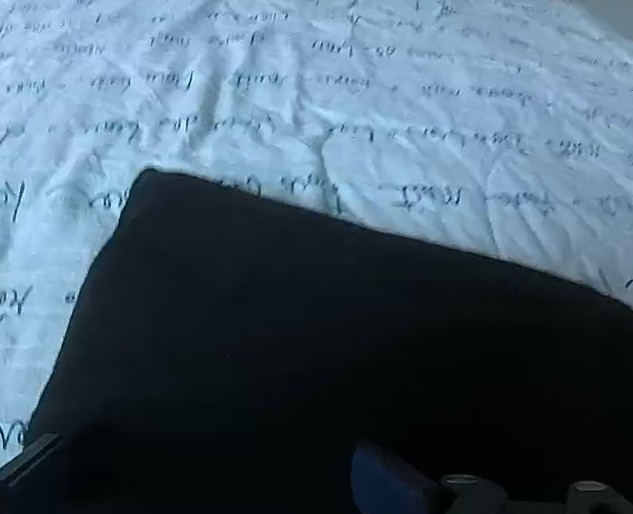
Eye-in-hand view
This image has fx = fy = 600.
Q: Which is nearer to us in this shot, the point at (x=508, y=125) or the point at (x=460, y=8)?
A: the point at (x=508, y=125)
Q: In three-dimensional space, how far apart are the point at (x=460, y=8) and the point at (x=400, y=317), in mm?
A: 489 millimeters
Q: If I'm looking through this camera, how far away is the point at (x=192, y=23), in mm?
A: 460 millimeters
